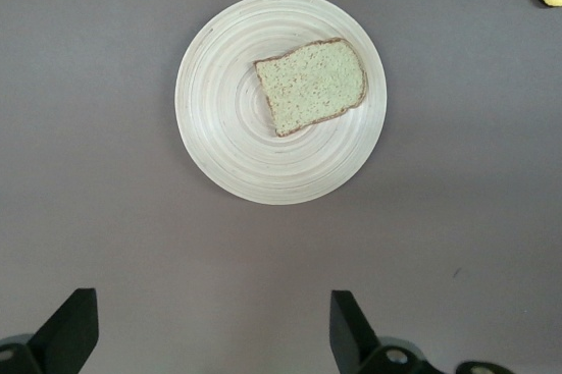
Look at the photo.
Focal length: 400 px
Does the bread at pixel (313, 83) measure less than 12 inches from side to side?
yes
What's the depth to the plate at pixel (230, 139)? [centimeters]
approximately 60.4 centimeters
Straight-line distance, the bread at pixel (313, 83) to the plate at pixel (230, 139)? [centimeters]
approximately 14.8 centimeters
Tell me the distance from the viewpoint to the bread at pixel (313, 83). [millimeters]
approximately 563 millimeters
